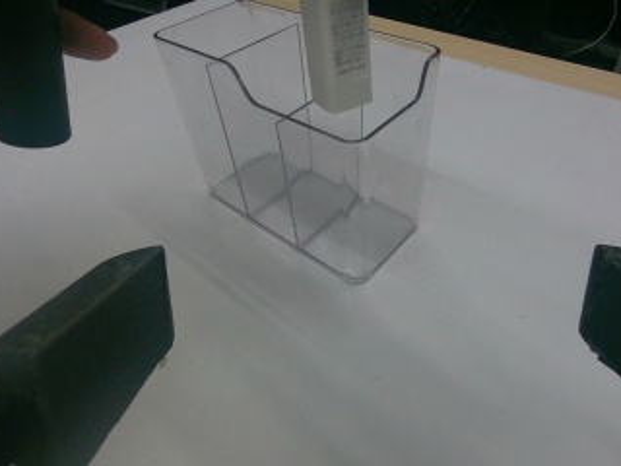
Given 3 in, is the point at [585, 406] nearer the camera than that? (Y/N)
N
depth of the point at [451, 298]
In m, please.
The depth is 0.202 m.
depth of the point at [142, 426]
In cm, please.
17.6 cm, roughly.
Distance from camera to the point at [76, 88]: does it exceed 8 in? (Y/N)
Y
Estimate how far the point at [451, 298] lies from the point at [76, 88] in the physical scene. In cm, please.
It's about 39.5 cm.
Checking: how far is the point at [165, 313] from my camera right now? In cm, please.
I'd estimate 8.3 cm.
